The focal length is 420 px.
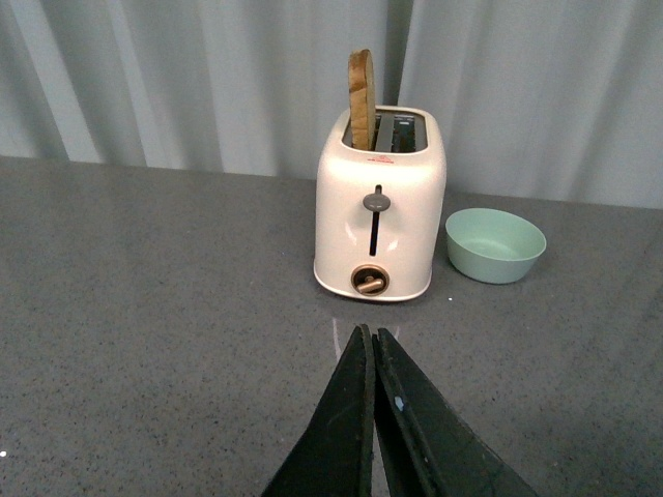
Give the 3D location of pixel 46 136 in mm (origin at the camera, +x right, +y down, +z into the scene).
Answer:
(-537, -223, 772)

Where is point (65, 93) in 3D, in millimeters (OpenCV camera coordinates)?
(-446, -271, 689)

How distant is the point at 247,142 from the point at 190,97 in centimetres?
11.8

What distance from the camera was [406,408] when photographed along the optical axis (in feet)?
0.23

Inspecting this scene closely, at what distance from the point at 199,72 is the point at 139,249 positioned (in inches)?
12.16

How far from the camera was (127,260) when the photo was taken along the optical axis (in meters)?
0.52

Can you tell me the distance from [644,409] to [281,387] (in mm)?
312

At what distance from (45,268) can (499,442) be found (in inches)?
21.02

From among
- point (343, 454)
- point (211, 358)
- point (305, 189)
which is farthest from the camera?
point (305, 189)

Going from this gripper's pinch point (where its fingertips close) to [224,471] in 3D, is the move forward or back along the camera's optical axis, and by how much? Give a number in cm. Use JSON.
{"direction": "forward", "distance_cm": 19.8}

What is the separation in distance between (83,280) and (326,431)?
1.680 ft

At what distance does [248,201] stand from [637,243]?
576 mm

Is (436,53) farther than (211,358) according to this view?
Yes

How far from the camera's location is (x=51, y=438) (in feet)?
1.05

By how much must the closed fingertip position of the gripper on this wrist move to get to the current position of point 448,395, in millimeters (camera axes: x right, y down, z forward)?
(93, 101, 258)

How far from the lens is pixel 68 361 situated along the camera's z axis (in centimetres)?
38.4

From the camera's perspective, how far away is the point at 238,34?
59.7 centimetres

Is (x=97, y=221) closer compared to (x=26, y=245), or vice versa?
(x=26, y=245)

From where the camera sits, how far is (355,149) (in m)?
0.40

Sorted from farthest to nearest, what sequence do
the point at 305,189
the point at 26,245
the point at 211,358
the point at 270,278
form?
the point at 305,189
the point at 26,245
the point at 270,278
the point at 211,358

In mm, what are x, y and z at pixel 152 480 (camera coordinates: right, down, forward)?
(-127, 162, 293)

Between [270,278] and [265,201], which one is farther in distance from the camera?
[265,201]

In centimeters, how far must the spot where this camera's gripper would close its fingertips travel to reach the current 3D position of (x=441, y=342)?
33.5

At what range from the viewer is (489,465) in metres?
0.06

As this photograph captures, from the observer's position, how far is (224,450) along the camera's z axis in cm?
31.3

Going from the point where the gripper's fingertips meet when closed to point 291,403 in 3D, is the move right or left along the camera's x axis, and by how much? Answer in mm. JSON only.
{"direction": "left", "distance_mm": 42}

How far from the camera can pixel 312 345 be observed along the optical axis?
40.7 centimetres
